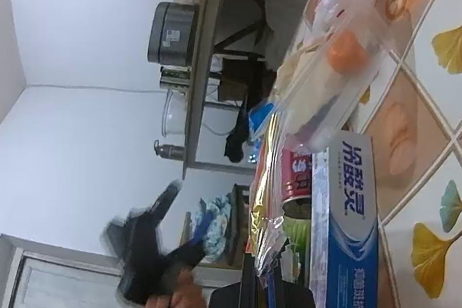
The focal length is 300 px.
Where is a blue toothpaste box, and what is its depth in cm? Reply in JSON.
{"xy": [345, 236], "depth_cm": 23.2}
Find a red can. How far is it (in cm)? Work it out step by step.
Location: (296, 165)
Endpoints: (296, 152), (296, 217)
Span in pixels = 217 - 152 = 65 px
True span ≈ 7.1 cm
Distance = focal length * true span / span in pixels = 300 * 7.1 / 65 = 32.8 cm
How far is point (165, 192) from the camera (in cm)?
35.4
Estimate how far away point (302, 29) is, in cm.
53.0
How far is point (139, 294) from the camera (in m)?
0.331
